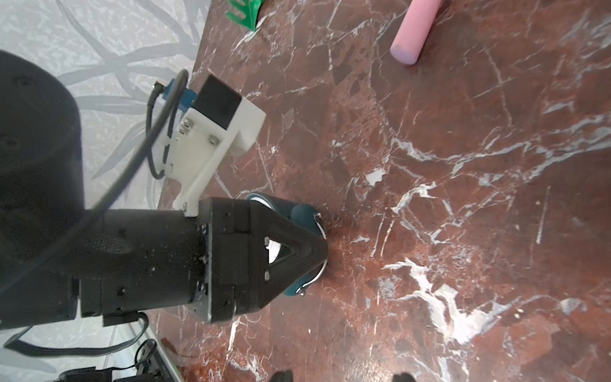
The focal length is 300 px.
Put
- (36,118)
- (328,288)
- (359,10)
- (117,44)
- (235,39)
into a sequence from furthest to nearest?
(117,44), (235,39), (359,10), (328,288), (36,118)

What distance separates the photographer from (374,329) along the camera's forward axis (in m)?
0.244

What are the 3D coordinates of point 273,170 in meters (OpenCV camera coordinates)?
(-0.038, -0.023, 0.400)

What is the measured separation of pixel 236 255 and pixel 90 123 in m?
0.632

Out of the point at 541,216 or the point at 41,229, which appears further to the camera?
the point at 541,216

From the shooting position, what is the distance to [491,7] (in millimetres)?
229

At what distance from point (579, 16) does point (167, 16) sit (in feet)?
2.450

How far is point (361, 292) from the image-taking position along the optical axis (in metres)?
0.262

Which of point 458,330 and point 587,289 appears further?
point 458,330

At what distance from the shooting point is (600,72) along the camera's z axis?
6.64 inches

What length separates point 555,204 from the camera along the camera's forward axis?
17.0 centimetres

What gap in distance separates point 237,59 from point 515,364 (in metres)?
0.541

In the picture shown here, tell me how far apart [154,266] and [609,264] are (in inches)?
9.97

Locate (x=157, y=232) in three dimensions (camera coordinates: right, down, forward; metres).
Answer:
(-0.084, 0.023, 0.184)

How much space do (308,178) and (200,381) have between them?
313 mm

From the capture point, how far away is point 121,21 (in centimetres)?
66.9

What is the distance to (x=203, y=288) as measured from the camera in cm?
18.4

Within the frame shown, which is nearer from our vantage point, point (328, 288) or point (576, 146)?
point (576, 146)

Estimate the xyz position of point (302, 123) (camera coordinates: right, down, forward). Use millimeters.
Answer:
(-1, -75, 376)

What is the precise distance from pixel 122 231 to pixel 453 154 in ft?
0.740

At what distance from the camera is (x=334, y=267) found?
11.42 inches

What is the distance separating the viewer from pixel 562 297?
157 mm

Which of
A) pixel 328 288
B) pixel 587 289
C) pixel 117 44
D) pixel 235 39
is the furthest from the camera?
pixel 117 44
